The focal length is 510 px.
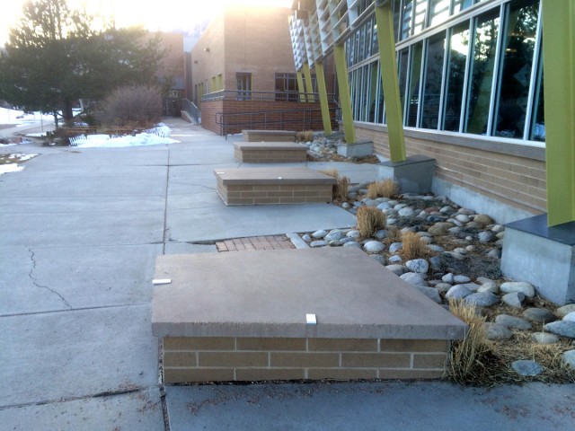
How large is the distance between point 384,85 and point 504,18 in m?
2.75

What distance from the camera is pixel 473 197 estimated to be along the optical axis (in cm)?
813

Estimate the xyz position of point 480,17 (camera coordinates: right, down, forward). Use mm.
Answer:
(3293, -3386, 8664)

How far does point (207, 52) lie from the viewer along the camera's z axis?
1563 inches

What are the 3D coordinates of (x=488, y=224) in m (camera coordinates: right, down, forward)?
(2.87, 0.12, 7.26)

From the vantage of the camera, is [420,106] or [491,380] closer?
[491,380]

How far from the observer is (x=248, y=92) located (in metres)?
28.7

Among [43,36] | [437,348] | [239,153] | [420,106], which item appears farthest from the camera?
[43,36]

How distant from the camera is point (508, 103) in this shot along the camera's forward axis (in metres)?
7.63

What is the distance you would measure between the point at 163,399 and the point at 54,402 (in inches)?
24.4

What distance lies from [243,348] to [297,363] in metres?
0.35

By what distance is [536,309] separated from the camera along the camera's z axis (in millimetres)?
4129

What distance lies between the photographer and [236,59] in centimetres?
3228

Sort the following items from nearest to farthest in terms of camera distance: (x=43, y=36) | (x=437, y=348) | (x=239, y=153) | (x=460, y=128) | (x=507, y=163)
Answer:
(x=437, y=348) < (x=507, y=163) < (x=460, y=128) < (x=239, y=153) < (x=43, y=36)

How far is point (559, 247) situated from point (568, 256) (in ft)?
0.40

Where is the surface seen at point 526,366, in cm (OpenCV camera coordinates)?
(154, 98, 327)

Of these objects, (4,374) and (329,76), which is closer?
(4,374)

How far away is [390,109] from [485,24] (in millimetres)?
2318

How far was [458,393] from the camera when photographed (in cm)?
299

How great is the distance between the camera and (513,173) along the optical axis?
23.1ft

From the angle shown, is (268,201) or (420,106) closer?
(268,201)

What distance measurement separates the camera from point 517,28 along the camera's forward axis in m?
7.46

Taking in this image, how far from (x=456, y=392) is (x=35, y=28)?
36.1 meters
